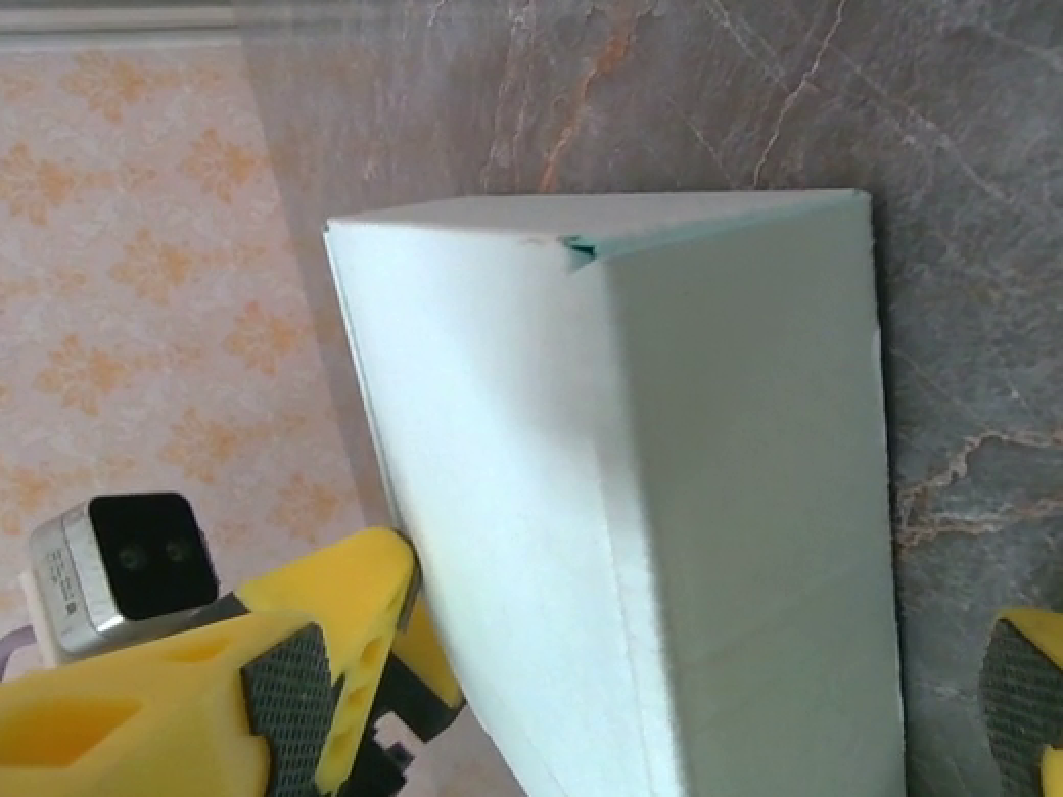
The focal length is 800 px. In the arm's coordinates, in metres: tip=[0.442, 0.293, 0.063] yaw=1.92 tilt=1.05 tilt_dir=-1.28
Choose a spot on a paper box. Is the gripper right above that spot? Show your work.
Paper box: pixel (642, 518)
Going straight down, the gripper lands at: (730, 612)
Offset right in the picture ≈ -0.006 m
Offset up in the picture ≈ 0.013 m
Picture right, in the arm's axes = (cos(yaw), sin(yaw)) = (cos(1.92), sin(1.92)) = (-0.342, 0.940)
Picture up, in the arm's axes = (-sin(yaw), cos(yaw)) = (-0.940, -0.342)
Move = offset right · picture right + offset up · picture up = -0.006 · (-0.342, 0.940) + 0.013 · (-0.940, -0.342) = (-0.010, -0.010) m
New position = tip + move = (0.442, 0.293) + (-0.010, -0.010) = (0.432, 0.283) m
Length of the move = √((-0.010)² + (-0.010)²) = 0.014 m
Lined up (within 0.02 m)? 0.014 < 0.02, so yes
